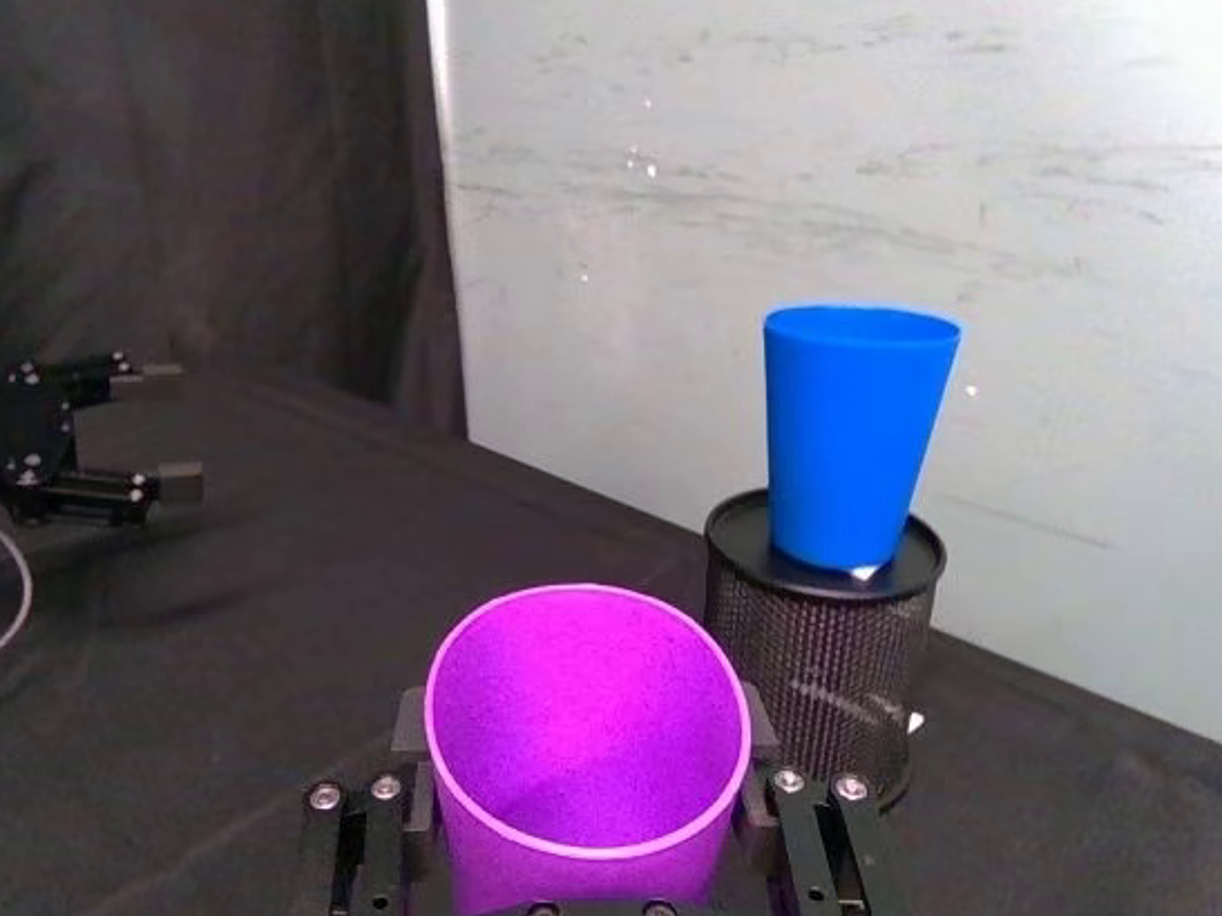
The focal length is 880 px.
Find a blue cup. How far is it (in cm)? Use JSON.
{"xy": [856, 378], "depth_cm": 27.3}
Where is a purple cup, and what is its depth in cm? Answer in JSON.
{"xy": [588, 716], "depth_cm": 16.9}
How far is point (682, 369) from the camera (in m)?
0.875
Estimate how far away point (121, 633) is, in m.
0.441
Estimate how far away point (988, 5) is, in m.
0.590
